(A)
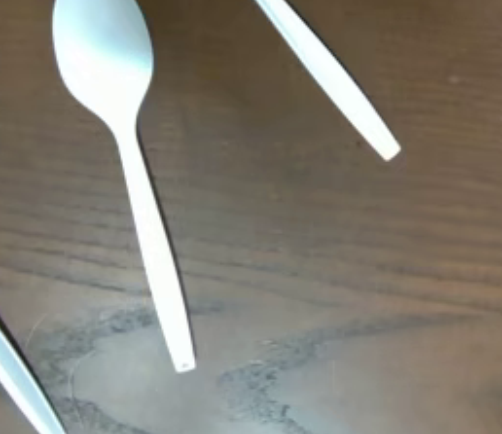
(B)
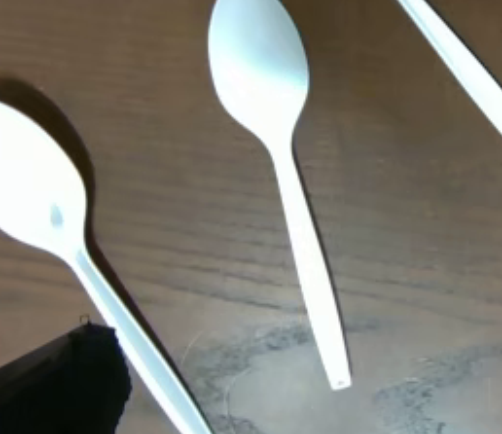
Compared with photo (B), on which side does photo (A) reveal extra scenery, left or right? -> right
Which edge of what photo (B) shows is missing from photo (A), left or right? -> left
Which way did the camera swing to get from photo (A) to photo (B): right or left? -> left
